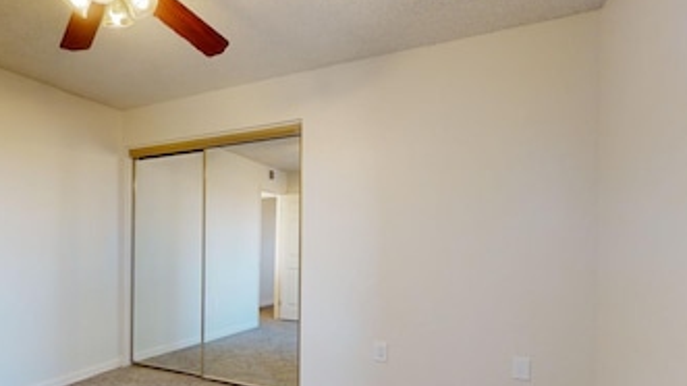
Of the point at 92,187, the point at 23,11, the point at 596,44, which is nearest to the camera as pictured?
the point at 23,11

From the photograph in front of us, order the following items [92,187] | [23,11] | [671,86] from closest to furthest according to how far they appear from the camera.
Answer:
[671,86]
[23,11]
[92,187]

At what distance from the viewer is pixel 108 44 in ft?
8.55

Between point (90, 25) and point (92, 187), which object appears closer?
point (90, 25)

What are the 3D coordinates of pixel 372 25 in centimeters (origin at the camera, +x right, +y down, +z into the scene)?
(10, -91, 273)

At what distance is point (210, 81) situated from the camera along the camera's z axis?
336cm

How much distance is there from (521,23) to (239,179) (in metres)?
2.61

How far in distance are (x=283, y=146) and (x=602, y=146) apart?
212 centimetres

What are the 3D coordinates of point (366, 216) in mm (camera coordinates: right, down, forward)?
(98, 176, 3066)

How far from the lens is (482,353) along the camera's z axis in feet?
9.07

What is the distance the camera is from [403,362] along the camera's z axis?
2893 mm

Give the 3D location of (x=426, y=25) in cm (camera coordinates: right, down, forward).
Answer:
(40, -91, 279)

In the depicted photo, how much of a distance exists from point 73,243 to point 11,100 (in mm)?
1137

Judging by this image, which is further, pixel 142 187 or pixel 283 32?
pixel 142 187

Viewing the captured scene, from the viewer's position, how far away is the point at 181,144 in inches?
145

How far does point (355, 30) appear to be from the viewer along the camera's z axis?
2762 millimetres

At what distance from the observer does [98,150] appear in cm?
356

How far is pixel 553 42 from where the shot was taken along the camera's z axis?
2.82 meters

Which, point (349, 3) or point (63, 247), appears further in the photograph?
point (63, 247)

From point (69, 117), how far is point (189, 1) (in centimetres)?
176

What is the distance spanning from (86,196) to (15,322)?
1137 millimetres

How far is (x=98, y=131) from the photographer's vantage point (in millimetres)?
3573

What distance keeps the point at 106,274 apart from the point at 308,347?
189 centimetres
